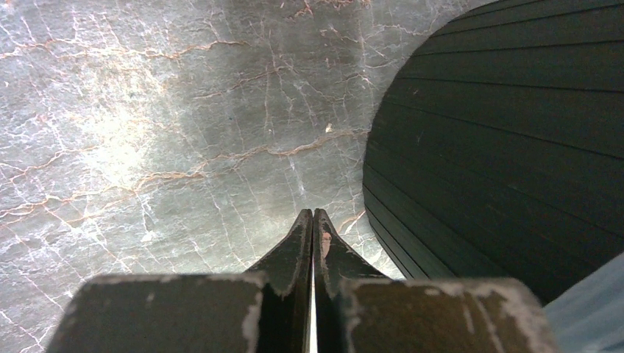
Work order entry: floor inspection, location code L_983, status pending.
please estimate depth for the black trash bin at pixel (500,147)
10.6 cm
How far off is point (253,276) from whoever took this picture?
3.4 cm
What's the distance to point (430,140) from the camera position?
13.5 cm
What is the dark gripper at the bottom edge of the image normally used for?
It is normally used for grasping and holding objects.
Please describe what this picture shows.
The picture shows a dark gripper above a shiny grey veined surface, with a large black ribbed object on the right and a pale bluish item at the lower right.
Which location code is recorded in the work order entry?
L_983
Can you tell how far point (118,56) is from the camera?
12.7 cm
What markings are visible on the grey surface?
The grey surface has irregular reddish-brown and whitish veins resembling those of marble.
